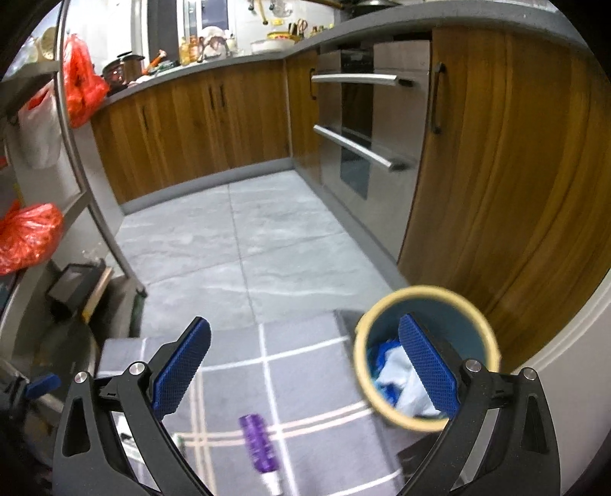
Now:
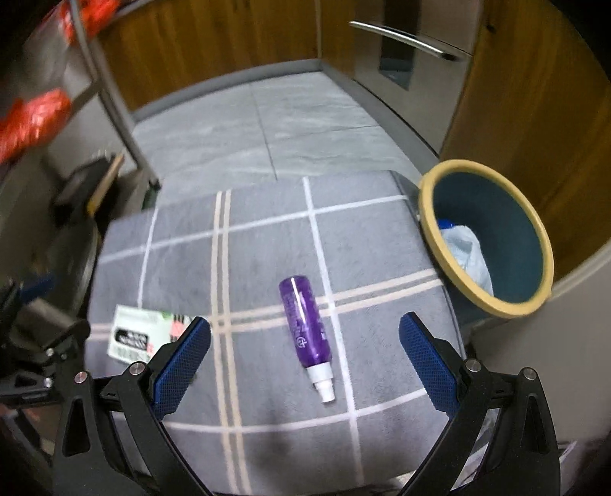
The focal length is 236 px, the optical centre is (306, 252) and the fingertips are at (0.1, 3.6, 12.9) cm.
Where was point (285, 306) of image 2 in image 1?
[244, 432]
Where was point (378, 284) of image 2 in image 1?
[317, 416]
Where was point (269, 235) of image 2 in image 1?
[232, 377]
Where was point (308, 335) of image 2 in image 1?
[259, 454]
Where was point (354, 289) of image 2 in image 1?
[298, 420]
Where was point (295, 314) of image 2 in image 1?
[250, 440]
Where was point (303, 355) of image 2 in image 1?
[257, 465]
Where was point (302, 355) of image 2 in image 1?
[256, 466]
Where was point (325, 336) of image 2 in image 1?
[273, 454]
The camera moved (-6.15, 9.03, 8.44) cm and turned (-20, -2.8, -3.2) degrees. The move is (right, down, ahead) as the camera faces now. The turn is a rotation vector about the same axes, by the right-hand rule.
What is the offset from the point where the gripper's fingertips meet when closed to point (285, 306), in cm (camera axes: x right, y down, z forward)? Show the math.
Same point in image 1: (244, 432)
Lens distortion: too large to triangulate
Estimated depth ≈ 22.7 cm
Right of the camera ≈ -2.1 cm
Down from the camera ≈ 5.4 cm
From the fingertips = (right, down, depth) - fingertips = (-2.1, 5.4, 22.7) - (0.1, 3.6, 12.9) = (-2.2, 1.8, 9.8) cm
If I closed now, would that point be between the fingertips? no
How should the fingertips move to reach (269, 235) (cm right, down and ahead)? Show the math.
Same point in image 1: (232, 377)
Lens distortion: too large to triangulate
Estimated depth ≈ 29.2 cm
Right of the camera = (x - centre x) · depth / focal length = (269 - 306) · 29.2 / 236 = -4.6 cm
Down from the camera = (y - centre y) · depth / focal length = (235 - 252) · 29.2 / 236 = -2.1 cm
From the fingertips = (right, down, depth) - fingertips = (-4.6, -2.1, 29.2) - (0.1, 3.6, 12.9) = (-4.7, -5.7, 16.3) cm
If I closed now, would that point be between the fingertips? no
